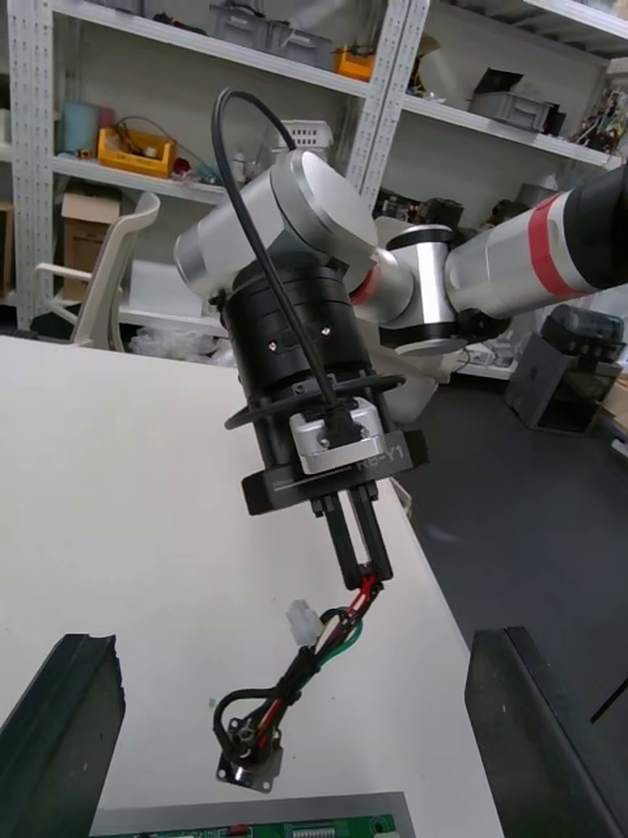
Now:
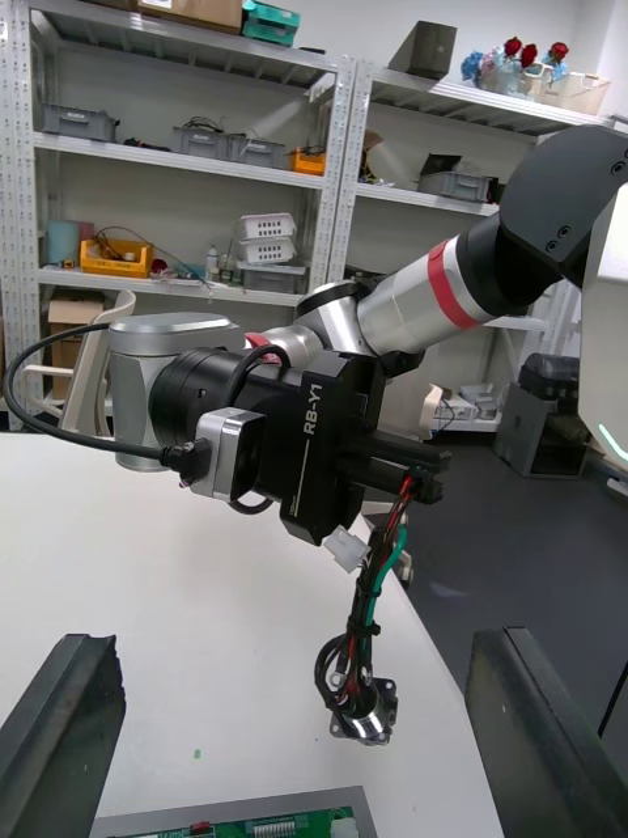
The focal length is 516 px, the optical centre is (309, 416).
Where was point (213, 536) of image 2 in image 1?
[232, 474]
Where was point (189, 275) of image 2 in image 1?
[212, 180]
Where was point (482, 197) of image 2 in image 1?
[538, 125]
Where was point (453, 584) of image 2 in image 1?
[448, 528]
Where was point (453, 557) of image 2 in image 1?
[451, 502]
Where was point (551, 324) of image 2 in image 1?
hidden
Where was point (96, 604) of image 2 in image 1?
[111, 537]
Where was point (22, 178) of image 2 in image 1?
[39, 48]
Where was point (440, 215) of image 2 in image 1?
[489, 142]
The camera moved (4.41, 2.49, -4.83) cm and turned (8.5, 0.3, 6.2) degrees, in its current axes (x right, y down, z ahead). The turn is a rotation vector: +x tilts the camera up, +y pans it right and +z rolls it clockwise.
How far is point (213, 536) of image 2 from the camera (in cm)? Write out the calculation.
Match in image 1: (232, 474)
Lens distortion: small
Corrected for the turn = (232, 474) rotated by (-8.5, -0.3, -6.2) degrees = (238, 562)
Disparity in y = 562 - 536 = 26 px
Pixels from centre = 562 - 416 = 146 px
Depth = (focal length * move down - pixels from centre * move ahead) / disparity = (516 * 2.49 - 146 * (-4.83)) / 26 = (1284.84 - (-705.18)) / 26 = 1990.02 / 26 = 76.5 cm
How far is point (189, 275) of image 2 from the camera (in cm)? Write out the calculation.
Match in image 1: (212, 180)
Lens distortion: small
Corrected for the turn = (212, 180) rotated by (-8.5, -0.3, -6.2) degrees = (195, 278)
Disparity in x = 195 - 189 = 6 px, too small to triangulate
Estimated depth: about 298.2 cm
